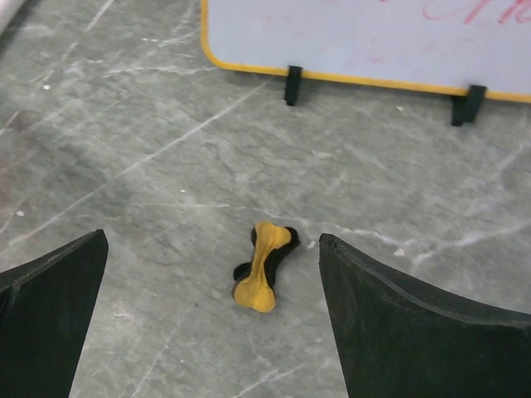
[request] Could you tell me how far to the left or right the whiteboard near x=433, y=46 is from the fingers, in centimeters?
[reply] 17.8 to the right
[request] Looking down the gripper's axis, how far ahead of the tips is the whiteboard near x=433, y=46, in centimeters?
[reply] 20.4
